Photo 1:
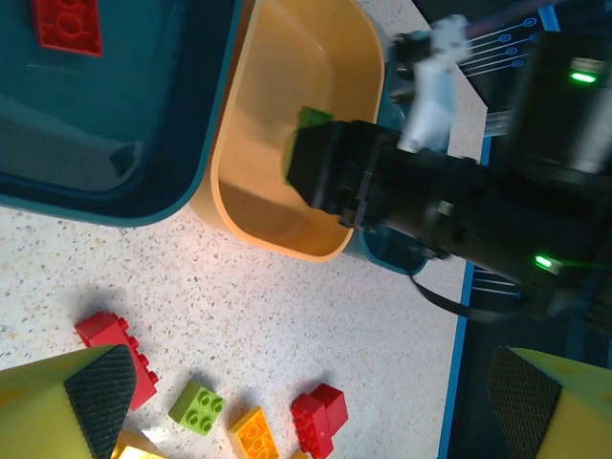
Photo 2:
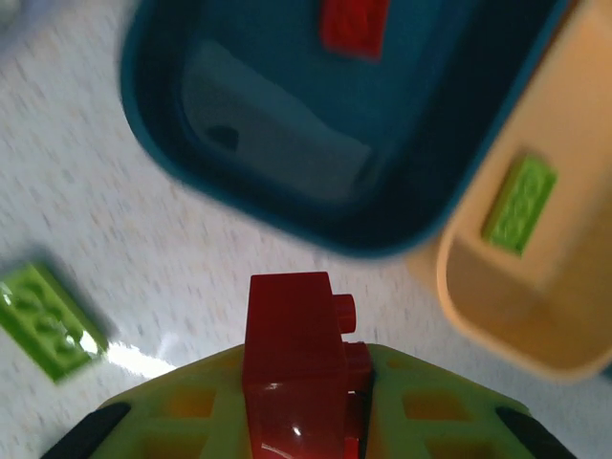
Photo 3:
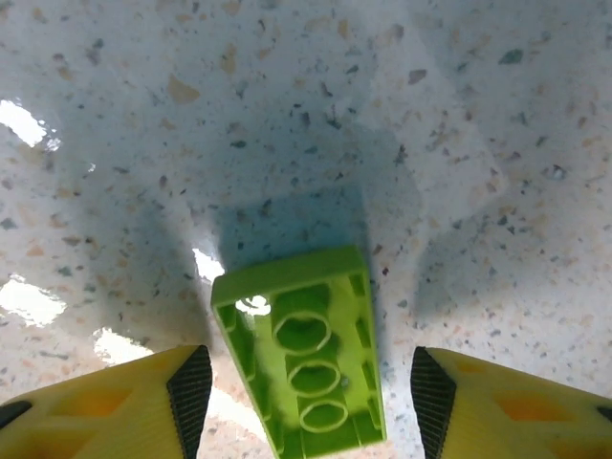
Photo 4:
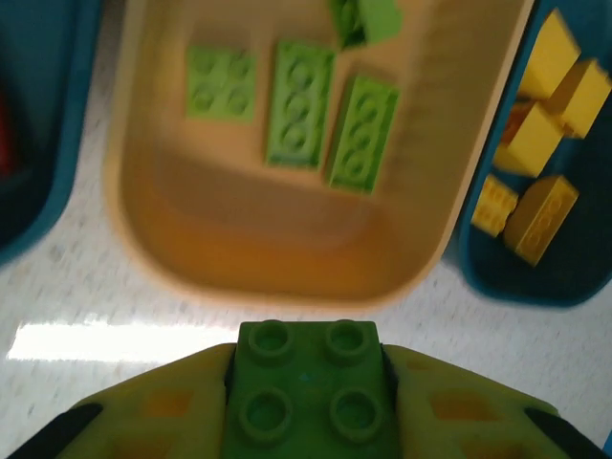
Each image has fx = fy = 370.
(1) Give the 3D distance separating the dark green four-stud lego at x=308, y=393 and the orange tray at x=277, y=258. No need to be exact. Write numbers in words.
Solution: five inches
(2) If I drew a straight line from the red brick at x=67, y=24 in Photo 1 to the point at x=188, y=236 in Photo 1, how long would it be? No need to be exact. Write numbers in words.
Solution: six inches
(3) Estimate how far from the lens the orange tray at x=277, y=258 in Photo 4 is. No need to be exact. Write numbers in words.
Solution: eight inches
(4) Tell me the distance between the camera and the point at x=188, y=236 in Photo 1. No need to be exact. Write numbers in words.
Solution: twelve inches
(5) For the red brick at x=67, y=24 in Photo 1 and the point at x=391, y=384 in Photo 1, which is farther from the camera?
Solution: the point at x=391, y=384 in Photo 1
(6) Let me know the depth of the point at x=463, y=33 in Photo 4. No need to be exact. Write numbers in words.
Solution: eight inches
